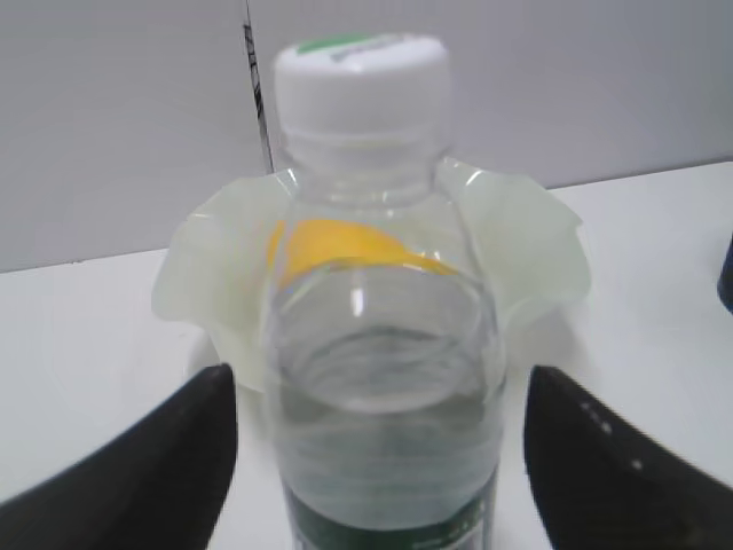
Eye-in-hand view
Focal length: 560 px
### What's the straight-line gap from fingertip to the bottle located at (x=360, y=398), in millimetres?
12 mm.

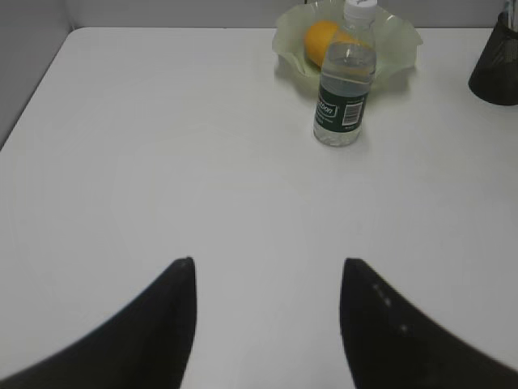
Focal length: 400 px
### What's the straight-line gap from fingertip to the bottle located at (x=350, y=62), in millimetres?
349 mm.

